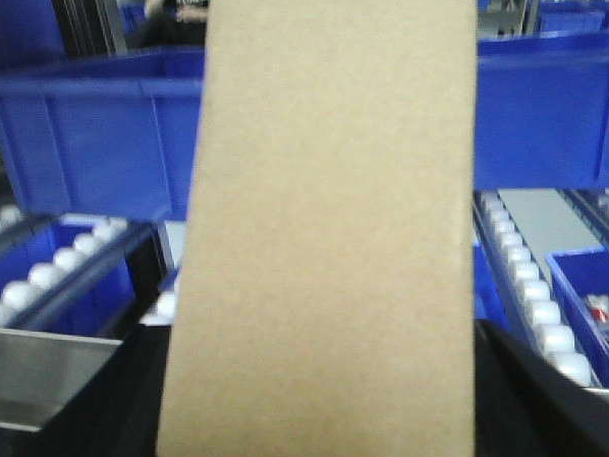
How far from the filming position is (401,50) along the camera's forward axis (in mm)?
83

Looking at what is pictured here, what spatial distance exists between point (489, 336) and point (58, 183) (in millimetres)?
618

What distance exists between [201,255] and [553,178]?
24.84 inches

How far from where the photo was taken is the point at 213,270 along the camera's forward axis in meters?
0.08

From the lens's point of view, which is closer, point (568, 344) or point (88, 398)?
point (88, 398)

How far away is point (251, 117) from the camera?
84 millimetres

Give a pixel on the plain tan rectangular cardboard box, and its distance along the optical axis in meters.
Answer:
[325,245], 0.080 meters

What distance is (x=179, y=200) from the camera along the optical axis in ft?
1.90

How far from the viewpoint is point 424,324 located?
0.251ft

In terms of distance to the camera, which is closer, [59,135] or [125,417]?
[125,417]

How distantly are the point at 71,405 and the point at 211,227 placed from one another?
0.04 m

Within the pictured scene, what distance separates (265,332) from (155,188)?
0.54 meters

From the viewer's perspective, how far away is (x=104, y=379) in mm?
87

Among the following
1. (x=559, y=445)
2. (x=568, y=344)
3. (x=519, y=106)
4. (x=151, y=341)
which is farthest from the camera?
(x=519, y=106)

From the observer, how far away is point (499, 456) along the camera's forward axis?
73 millimetres

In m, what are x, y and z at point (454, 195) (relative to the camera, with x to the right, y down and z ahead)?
(0.023, -0.005, 0.079)

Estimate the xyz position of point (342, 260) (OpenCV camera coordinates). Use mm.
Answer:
(6, 5, 80)

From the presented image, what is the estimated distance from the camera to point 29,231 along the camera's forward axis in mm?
657
